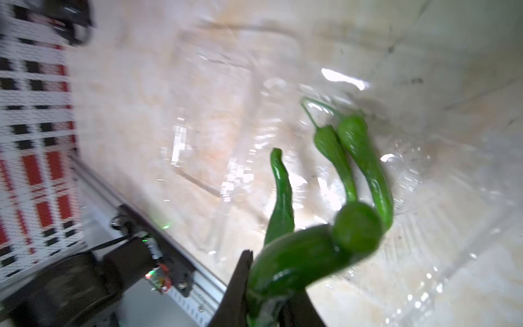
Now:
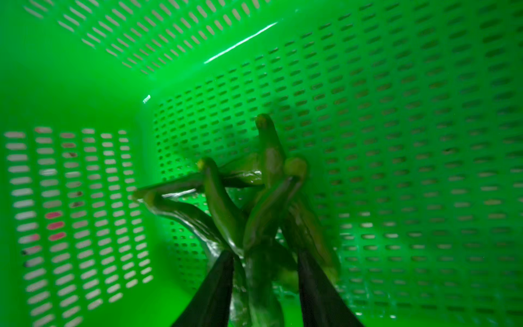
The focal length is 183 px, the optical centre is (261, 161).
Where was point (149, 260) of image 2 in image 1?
out of view
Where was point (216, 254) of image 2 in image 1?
on the gripper
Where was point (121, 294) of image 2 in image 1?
out of view
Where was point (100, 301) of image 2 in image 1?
out of view
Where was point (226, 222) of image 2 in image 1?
moved
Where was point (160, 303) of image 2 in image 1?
out of view
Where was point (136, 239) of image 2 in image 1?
out of view
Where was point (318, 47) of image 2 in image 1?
out of view
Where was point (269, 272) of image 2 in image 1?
moved
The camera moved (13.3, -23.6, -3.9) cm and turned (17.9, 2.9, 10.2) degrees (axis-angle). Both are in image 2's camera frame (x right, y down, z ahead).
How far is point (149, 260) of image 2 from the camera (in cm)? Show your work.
Same point in image 1: out of view, so can't triangulate
Depth: about 17.9 cm
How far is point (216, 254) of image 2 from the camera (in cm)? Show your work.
Same point in image 1: it moves with the camera, so can't triangulate
Depth: about 10.9 cm
